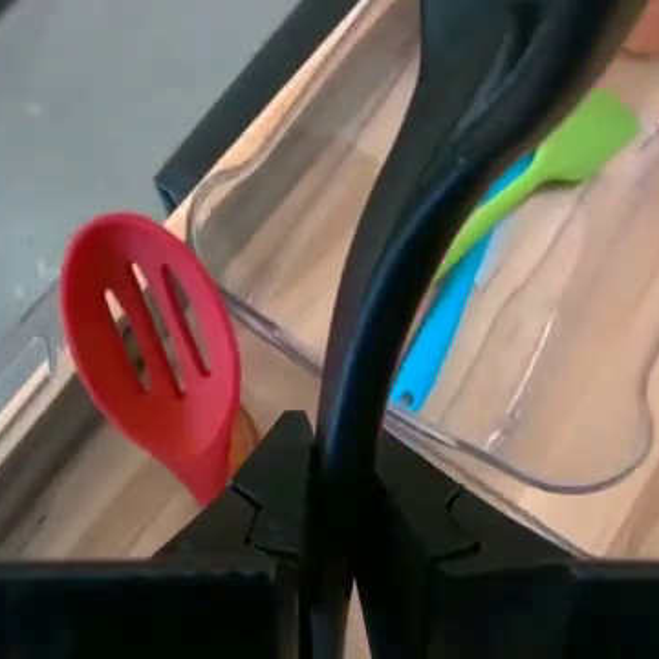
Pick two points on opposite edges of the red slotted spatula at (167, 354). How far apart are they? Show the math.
Real size ≈ 5.6 cm
Edge pixels: (84, 386), (232, 330)
Apparent size = √((232 - 84)² + (386 - 330)²) = 158 px
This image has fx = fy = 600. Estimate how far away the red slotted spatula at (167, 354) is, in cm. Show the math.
Depth = focal length · real size / apparent size = 600 · 5.6 / 158 = 21.3 cm
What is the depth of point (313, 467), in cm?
8.2
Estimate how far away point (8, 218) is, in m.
1.30
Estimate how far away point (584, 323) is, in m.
0.30
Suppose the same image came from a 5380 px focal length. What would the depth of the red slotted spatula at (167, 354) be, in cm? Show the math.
Depth = focal length · real size / apparent size = 5380 · 5.6 / 158 = 190.7 cm
